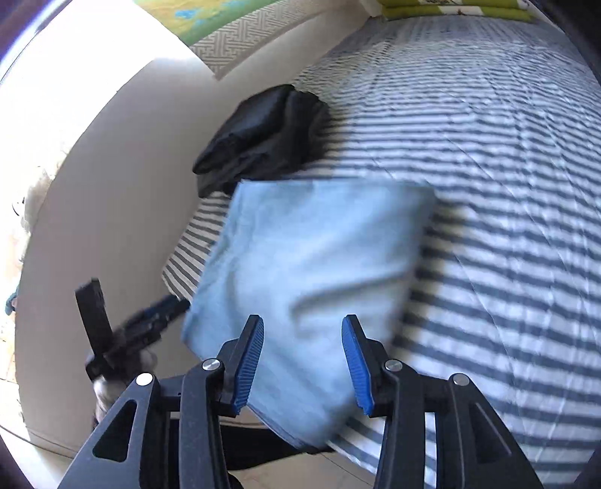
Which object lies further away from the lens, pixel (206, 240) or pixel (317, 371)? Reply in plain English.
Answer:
Probably pixel (206, 240).
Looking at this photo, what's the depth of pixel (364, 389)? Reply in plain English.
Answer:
The depth is 2.7 inches.
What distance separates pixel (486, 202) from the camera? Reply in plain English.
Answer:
6.8 inches.
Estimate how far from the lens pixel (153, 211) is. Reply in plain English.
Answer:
Looks like 20.9 inches.
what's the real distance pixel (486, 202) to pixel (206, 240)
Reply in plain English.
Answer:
It comes to 18.8 inches.
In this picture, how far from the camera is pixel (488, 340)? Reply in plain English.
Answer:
Around 5.0 inches.
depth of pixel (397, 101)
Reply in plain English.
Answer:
Close to 12.3 inches.
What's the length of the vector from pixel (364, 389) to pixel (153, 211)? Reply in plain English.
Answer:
Approximately 25.6 inches.
